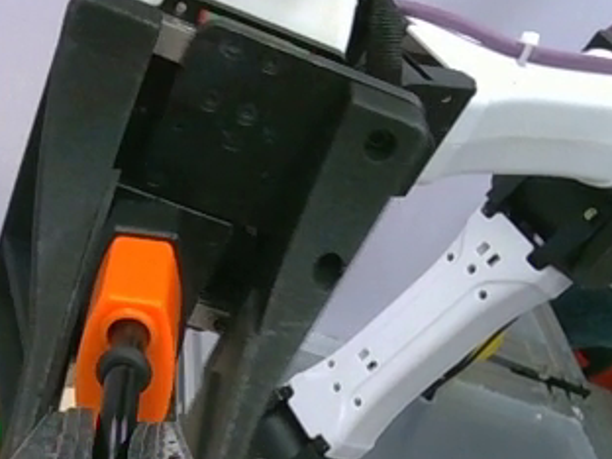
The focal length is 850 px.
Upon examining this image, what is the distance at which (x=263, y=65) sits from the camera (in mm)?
208

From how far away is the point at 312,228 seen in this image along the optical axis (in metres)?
0.210

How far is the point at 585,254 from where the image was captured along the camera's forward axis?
0.534 meters

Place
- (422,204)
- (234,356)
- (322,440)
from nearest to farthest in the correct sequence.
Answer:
(234,356) < (322,440) < (422,204)

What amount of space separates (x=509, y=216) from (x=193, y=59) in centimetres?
38.9

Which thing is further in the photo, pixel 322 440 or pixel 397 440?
pixel 397 440

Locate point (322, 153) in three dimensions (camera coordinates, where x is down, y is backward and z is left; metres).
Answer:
(-0.018, -0.211, -0.003)

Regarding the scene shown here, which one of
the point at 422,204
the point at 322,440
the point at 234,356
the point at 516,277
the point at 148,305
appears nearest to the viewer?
the point at 148,305

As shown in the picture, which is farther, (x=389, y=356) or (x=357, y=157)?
(x=389, y=356)

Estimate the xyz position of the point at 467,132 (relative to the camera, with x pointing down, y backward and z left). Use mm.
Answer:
(-42, -399, -69)

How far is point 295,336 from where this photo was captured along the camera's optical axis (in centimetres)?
20.9

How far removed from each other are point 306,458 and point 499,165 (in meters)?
0.265

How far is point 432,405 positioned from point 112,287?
2.799ft

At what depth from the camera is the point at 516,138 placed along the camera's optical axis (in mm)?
428

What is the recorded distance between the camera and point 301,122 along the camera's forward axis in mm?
216

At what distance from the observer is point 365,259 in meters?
0.917

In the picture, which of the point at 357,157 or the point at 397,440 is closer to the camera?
the point at 357,157

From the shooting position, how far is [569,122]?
44.4 centimetres

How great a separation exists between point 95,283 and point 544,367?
3.519ft

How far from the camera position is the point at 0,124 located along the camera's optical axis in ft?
2.506

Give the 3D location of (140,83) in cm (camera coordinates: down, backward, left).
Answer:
(-3.4, -19.9, 4.0)

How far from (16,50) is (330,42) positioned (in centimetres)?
58.2

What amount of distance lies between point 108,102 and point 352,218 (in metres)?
0.065
